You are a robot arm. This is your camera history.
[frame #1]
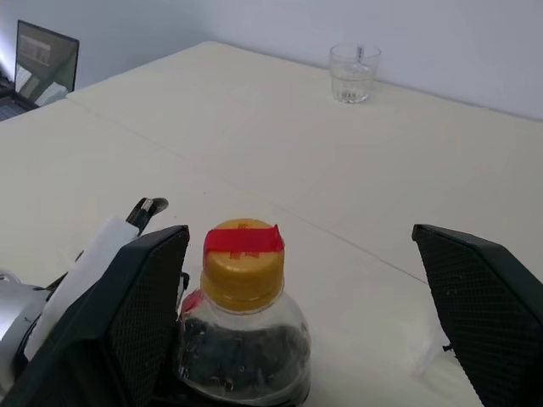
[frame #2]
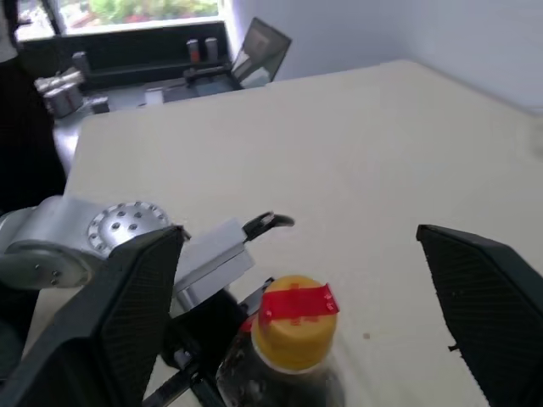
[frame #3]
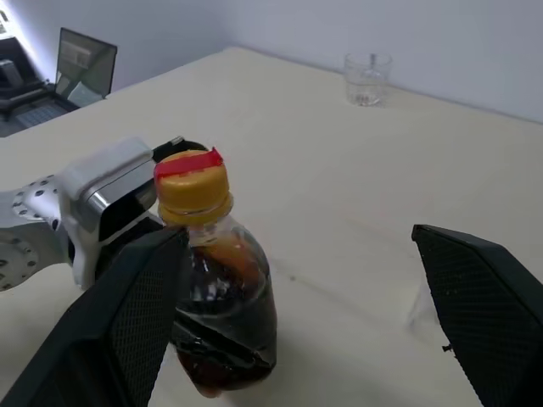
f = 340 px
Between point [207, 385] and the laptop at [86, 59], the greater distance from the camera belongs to the laptop at [86, 59].
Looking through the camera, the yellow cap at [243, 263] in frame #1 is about 107mm away.
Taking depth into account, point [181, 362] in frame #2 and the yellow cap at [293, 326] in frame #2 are 104mm apart.
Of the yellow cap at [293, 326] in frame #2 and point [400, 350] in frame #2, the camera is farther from point [400, 350] in frame #2.
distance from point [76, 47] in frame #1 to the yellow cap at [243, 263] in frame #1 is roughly 912mm
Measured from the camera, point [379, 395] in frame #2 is 249mm away.
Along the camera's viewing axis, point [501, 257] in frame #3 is 73mm out.
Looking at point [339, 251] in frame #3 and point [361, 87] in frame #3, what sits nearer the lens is point [339, 251] in frame #3.
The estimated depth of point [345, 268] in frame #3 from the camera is 331mm.
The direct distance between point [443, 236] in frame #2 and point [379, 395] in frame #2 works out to 212mm.
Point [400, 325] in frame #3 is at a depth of 284mm.
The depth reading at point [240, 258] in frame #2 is 168mm.
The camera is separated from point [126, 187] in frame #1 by 424mm.
